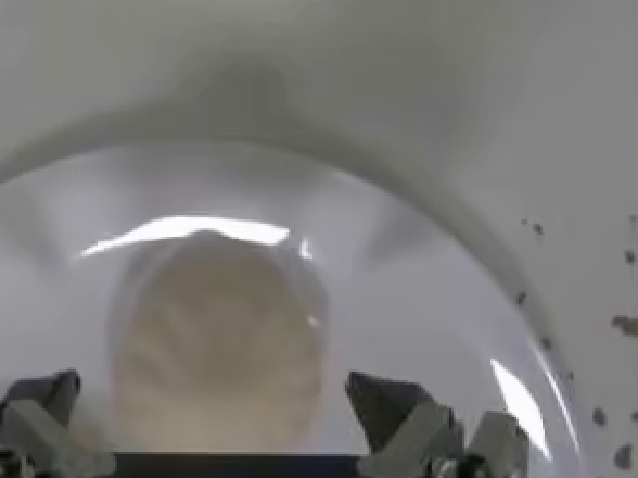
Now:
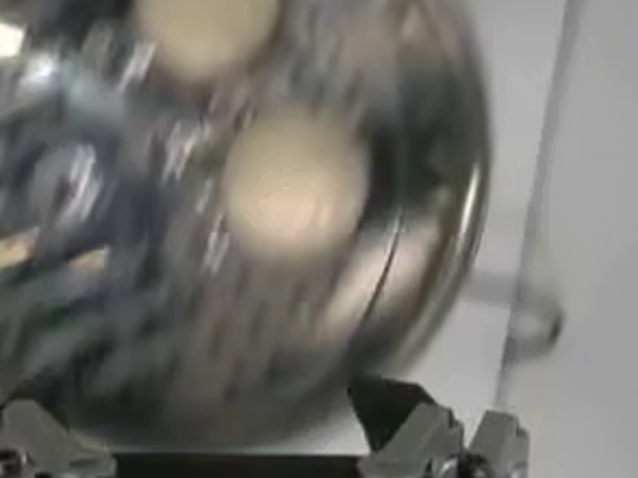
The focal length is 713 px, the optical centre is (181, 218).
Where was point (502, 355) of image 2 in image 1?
out of view
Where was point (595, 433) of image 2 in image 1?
out of view
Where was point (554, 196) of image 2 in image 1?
out of view
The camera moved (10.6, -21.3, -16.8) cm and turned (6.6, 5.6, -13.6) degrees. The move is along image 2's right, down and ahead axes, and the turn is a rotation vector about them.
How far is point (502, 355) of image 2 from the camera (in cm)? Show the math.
Same point in image 1: out of view, so can't triangulate
Estimated depth ≈ 55.4 cm
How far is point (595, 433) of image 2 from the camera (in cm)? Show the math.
Same point in image 1: out of view, so can't triangulate
Estimated depth ≈ 54.1 cm
